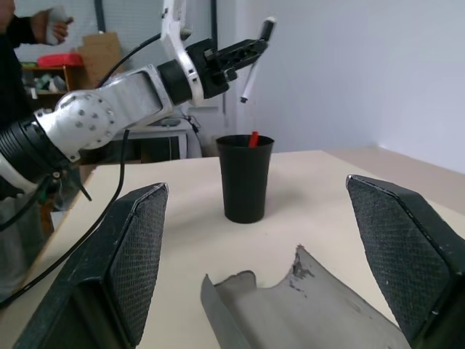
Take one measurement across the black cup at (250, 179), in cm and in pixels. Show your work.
Real size ≈ 6.2 cm
Endpoints: (221, 179), (267, 179)
Size in the image = 267 − 221 = 46 px
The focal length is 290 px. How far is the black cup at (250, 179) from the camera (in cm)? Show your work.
Distance from the camera = focal length × real size ÷ size in the image = 290 × 6.2 ÷ 46 = 39.1 cm
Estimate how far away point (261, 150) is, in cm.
36.5
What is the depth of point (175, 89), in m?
0.295
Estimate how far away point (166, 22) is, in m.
0.275
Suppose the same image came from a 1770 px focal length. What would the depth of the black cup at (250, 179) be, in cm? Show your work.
Distance from the camera = focal length × real size ÷ size in the image = 1770 × 6.2 ÷ 46 = 238.6 cm
